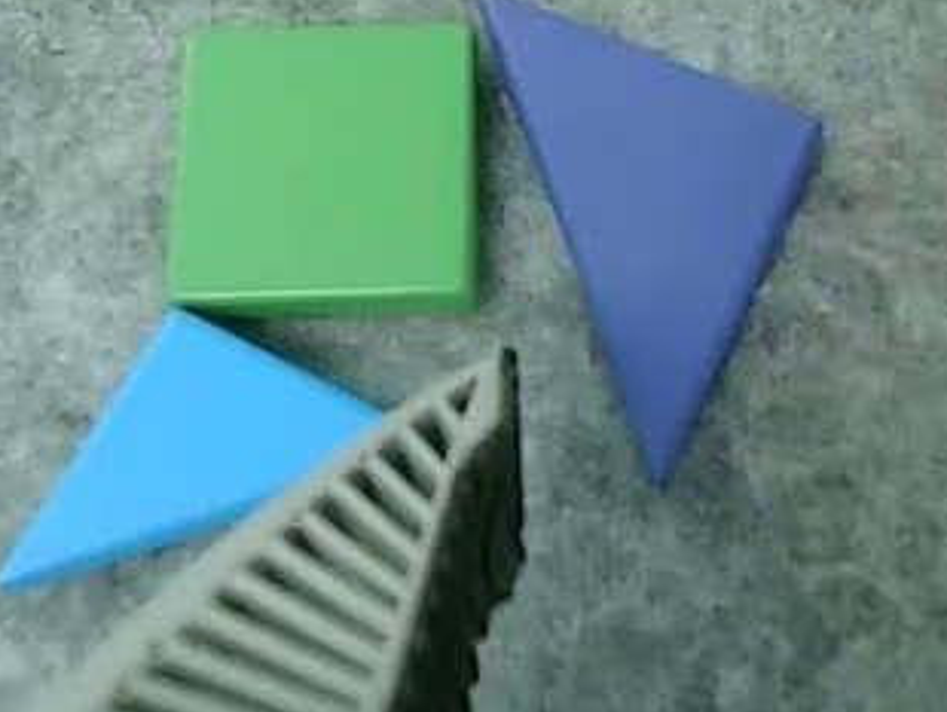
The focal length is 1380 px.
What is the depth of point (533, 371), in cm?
16.3
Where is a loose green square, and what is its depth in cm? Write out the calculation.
Pixel: (322, 166)
Opposite edges: (172, 169), (481, 169)
Span in pixels = 481 − 172 = 309 px
Physical span ≈ 3.5 cm
Distance from the camera = focal length × physical span ÷ span in pixels = 1380 × 3.5 ÷ 309 = 15.6 cm
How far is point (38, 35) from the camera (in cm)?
17.7
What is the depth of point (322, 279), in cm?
15.6
